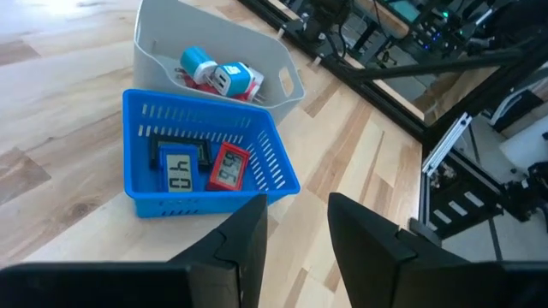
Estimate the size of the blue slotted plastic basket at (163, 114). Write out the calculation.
Actual size ≈ 15.2 cm
Edge pixels: (124, 153), (284, 150)
Apparent size = sqrt((284 - 124)^2 + (153 - 150)^2) = 160 px
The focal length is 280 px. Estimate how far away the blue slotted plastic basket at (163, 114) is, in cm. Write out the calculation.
Depth = focal length * actual size / apparent size = 280 * 15.2 / 160 = 26.6 cm
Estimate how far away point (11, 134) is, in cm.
23.2
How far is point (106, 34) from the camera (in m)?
0.365
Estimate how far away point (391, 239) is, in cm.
6.7
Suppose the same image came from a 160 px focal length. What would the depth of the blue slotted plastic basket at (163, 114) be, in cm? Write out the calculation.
Depth = focal length * actual size / apparent size = 160 * 15.2 / 160 = 15.2 cm
